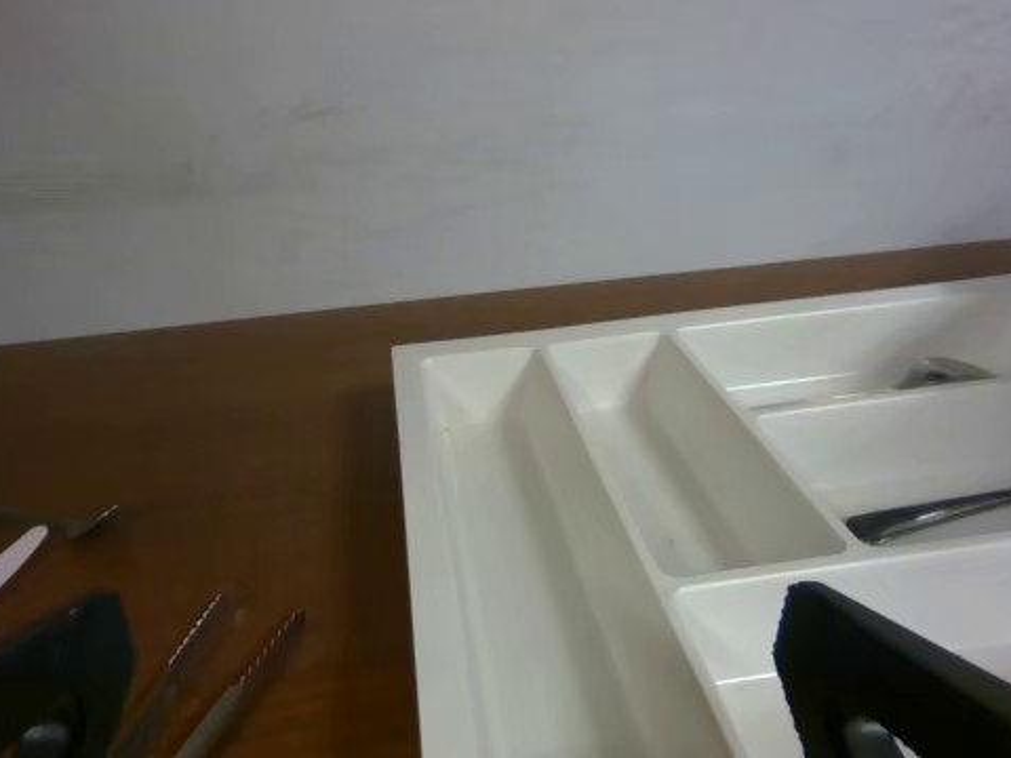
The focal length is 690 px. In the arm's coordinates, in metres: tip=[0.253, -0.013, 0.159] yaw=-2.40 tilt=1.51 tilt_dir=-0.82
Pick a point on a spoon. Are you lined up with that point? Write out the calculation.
Spoon: at (900, 523)
Spot straight below the gripper: below the picture
Offset right in the picture ~ 0.208 m
Offset up in the picture ~ 0.195 m
Picture right, in the arm's axes = (cos(yaw), sin(yaw)) = (cos(-2.40), sin(-2.40)) = (-0.737, -0.675)
Picture up, in the arm's axes = (-sin(yaw), cos(yaw)) = (0.675, -0.737)
Move = offset right * picture right + offset up * picture up = 0.208 * (-0.737, -0.675) + 0.195 * (0.675, -0.737) = (-0.022, -0.284) m
New position = tip + move = (0.253, -0.013) + (-0.022, -0.284) = (0.231, -0.297) m
Distance to move = sqrt((-0.022)**2 + (-0.284)**2) = 0.285 m
Lined up (within 0.02 m)? 0.285 >= 0.02, so no
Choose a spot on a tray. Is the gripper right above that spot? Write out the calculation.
Tray: at (647, 455)
Spot straight below the gripper: below the picture
Offset right in the picture ~ 0.099 m
Offset up in the picture ~ 0.263 m
Picture right, in the arm's axes = (cos(yaw), sin(yaw)) = (cos(-2.40), sin(-2.40)) = (-0.737, -0.675)
Picture up, in the arm's axes = (-sin(yaw), cos(yaw)) = (0.675, -0.737)
Move = offset right * picture right + offset up * picture up = 0.099 * (-0.737, -0.675) + 0.263 * (0.675, -0.737) = (0.105, -0.261) m
New position = tip + move = (0.253, -0.013) + (0.105, -0.261) = (0.358, -0.274) m
Distance to move = sqrt(0.105**2 + (-0.261)**2) = 0.281 m
Lined up (within 0.02 m)? 0.281 >= 0.02, so no
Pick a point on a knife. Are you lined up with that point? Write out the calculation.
Knife: at (230, 706)
Spot straight below the gripper: below the picture
Offset right in the picture ~ -0.104 m
Offset up in the picture ~ 0.109 m
Picture right, in the arm's axes = (cos(yaw), sin(yaw)) = (cos(-2.40), sin(-2.40)) = (-0.737, -0.675)
Picture up, in the arm's axes = (-sin(yaw), cos(yaw)) = (0.675, -0.737)
Move = offset right * picture right + offset up * picture up = -0.104 * (-0.737, -0.675) + 0.109 * (0.675, -0.737) = (0.150, -0.010) m
New position = tip + move = (0.253, -0.013) + (0.150, -0.010) = (0.403, -0.023) m
Distance to move = sqrt(0.150**2 + (-0.010)**2) = 0.150 m
Lined up (within 0.02 m)? 0.150 >= 0.02, so no
